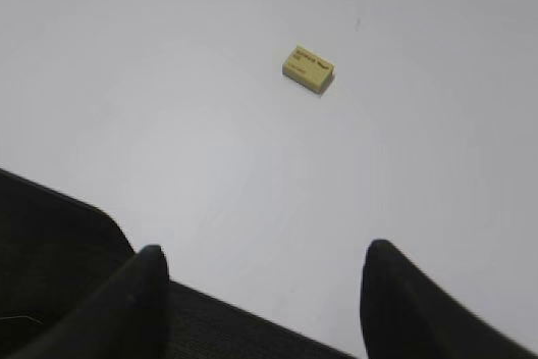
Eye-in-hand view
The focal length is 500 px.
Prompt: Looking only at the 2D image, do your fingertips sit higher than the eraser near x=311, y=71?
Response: no

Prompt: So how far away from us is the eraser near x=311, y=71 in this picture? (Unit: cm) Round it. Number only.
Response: 36

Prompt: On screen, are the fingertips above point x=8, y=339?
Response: yes

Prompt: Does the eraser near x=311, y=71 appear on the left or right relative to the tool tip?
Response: right

